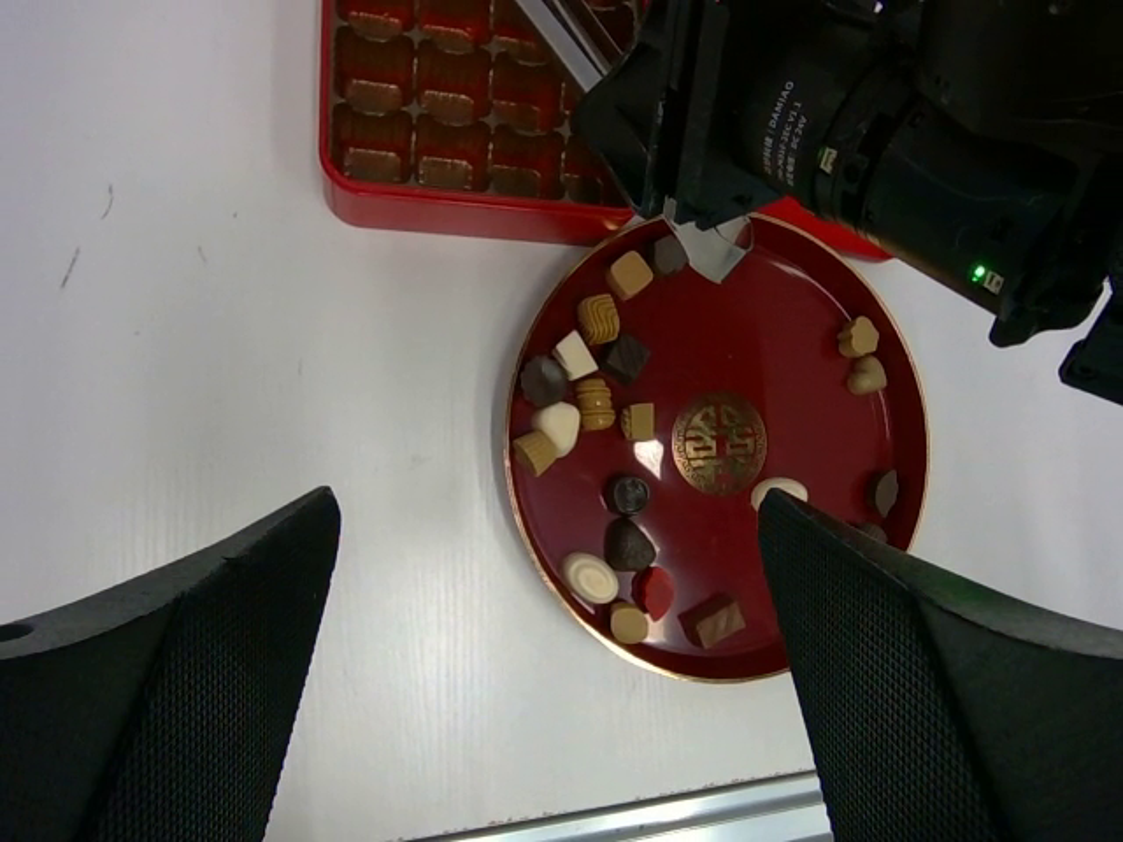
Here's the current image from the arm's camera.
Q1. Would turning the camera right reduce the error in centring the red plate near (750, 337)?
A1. Yes

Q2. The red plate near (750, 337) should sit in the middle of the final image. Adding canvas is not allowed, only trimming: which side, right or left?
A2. Left

